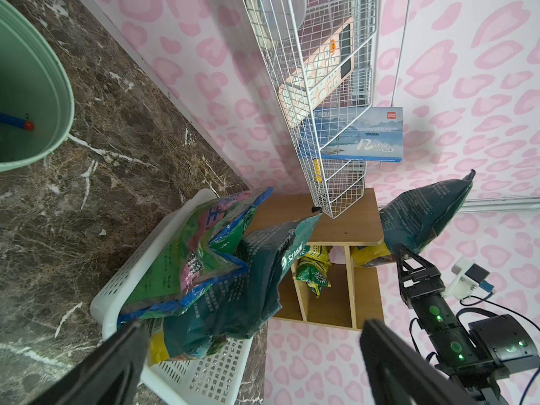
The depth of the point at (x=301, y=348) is 92 cm.
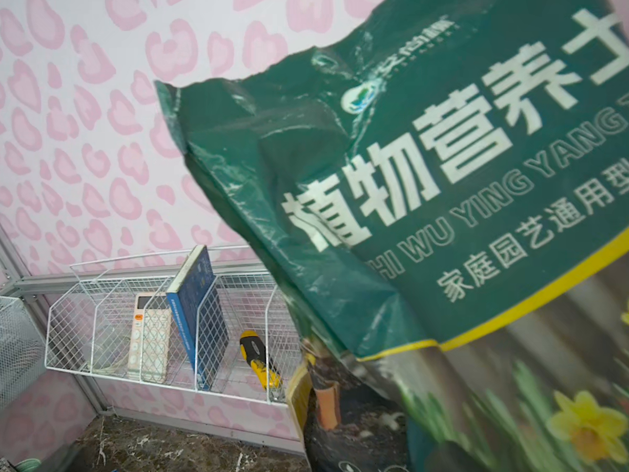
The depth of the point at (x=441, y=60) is 18 cm.
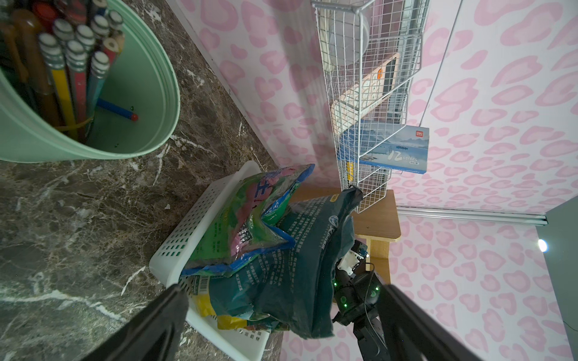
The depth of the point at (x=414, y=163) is 43 cm.
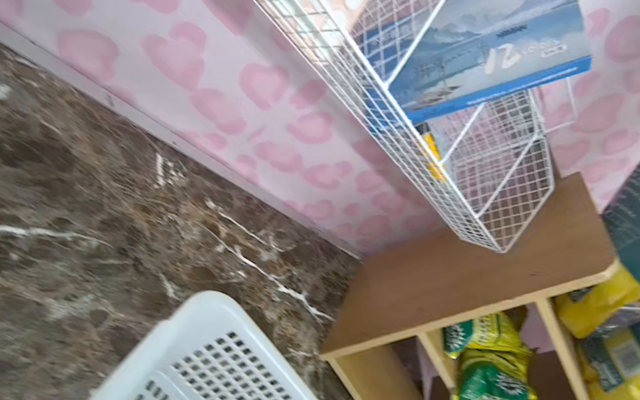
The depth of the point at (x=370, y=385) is 61 cm.
